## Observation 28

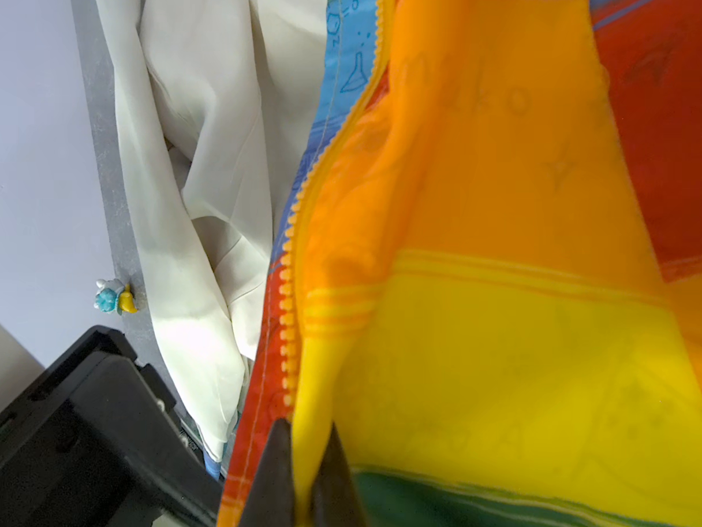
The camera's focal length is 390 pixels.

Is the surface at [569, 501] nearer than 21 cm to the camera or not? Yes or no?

Yes

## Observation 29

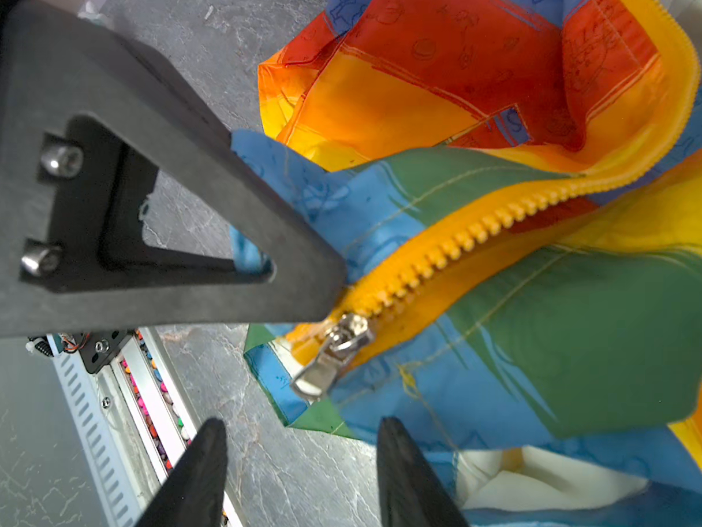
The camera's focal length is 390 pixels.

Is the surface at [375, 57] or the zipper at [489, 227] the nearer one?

The zipper at [489, 227]

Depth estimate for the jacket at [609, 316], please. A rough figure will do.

10 cm

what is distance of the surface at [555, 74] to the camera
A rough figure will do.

23 cm

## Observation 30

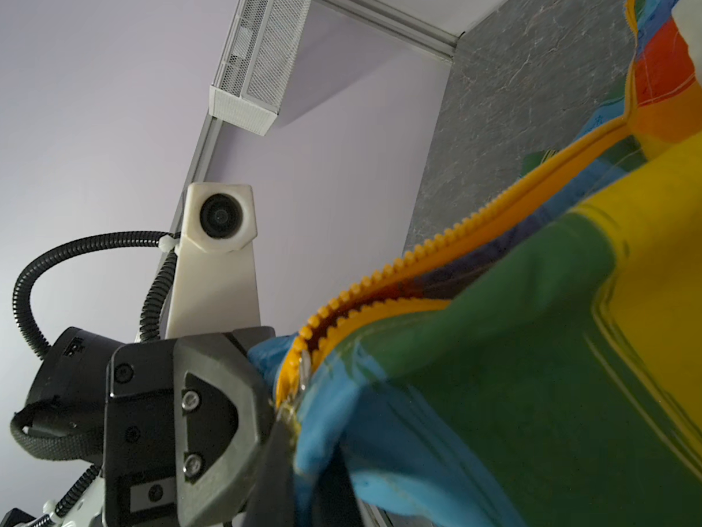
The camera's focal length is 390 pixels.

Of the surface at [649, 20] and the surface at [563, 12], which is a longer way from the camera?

The surface at [563, 12]

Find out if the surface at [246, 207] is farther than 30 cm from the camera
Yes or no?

No

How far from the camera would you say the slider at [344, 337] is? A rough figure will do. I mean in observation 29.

9 cm

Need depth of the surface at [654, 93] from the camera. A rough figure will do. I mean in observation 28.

10 cm

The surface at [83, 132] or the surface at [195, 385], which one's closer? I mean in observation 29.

The surface at [83, 132]

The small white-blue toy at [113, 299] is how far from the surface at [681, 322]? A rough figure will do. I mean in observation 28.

61 cm

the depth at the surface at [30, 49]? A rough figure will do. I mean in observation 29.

6 cm

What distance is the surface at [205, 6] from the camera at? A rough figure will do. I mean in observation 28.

19 cm

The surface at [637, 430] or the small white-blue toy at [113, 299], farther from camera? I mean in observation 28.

The small white-blue toy at [113, 299]

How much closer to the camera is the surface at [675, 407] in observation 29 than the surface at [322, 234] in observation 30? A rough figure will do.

60 cm

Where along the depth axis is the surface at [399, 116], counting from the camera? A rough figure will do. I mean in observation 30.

74 cm

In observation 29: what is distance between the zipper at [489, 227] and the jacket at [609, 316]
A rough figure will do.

4 cm

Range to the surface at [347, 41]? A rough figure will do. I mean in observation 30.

71 cm

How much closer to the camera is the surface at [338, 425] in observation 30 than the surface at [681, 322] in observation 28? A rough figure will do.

3 cm

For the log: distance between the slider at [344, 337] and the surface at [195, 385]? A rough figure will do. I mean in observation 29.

29 cm

